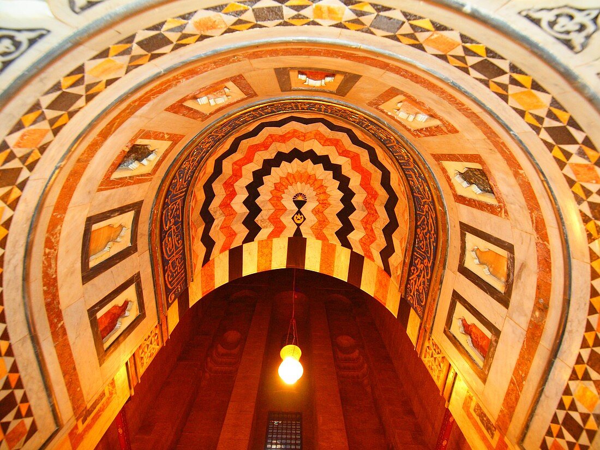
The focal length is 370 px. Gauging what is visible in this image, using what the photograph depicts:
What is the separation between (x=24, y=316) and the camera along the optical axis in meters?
2.33

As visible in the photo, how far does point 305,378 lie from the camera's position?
8078mm

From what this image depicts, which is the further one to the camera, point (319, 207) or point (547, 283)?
point (319, 207)

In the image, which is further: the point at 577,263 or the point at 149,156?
the point at 149,156

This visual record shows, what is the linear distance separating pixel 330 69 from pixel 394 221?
99.3 inches

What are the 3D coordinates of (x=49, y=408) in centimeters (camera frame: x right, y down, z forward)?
(-174, 128, 260)

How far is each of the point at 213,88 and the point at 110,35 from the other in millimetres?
1084

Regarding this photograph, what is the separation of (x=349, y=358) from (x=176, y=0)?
7906 millimetres

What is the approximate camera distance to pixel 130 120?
237 cm

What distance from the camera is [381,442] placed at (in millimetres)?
6570

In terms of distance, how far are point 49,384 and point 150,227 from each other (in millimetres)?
1564

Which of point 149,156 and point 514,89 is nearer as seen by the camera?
point 514,89

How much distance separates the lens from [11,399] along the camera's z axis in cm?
229

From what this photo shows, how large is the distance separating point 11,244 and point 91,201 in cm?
67

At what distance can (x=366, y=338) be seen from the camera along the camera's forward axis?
29.9ft

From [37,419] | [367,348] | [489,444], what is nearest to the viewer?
[37,419]

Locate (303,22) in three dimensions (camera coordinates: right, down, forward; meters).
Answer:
(0.01, -1.01, 1.85)

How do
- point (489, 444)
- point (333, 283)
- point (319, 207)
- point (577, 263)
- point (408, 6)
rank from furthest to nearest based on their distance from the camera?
point (333, 283)
point (319, 207)
point (489, 444)
point (577, 263)
point (408, 6)

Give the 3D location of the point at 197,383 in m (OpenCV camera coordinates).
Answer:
(-2.11, 3.25, 7.67)

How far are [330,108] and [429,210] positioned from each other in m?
1.44

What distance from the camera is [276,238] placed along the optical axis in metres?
5.49

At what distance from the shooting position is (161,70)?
200 cm

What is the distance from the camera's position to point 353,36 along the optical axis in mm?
1894
